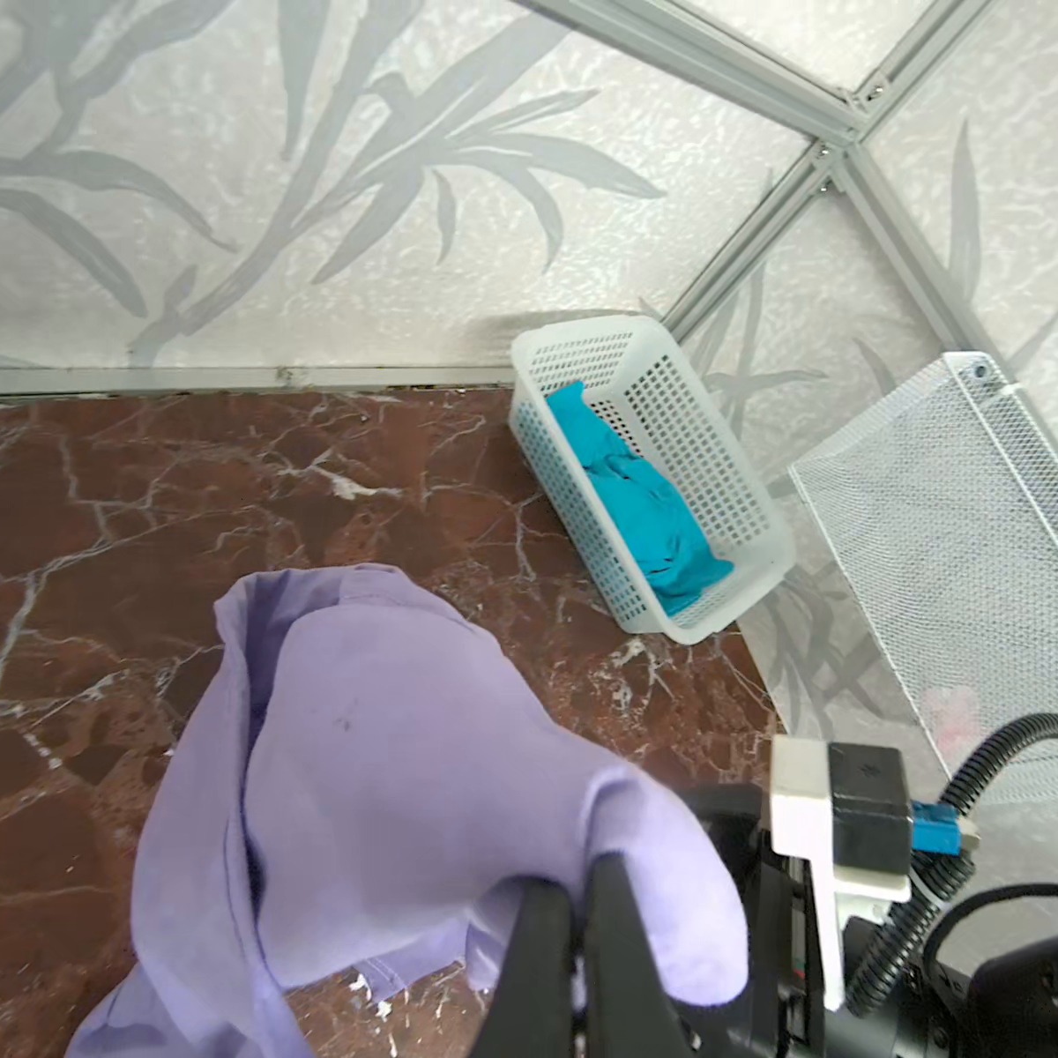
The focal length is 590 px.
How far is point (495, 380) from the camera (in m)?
0.73
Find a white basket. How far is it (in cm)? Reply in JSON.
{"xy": [647, 394], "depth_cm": 79.9}
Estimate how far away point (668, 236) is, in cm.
69.0
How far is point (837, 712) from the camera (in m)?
0.75
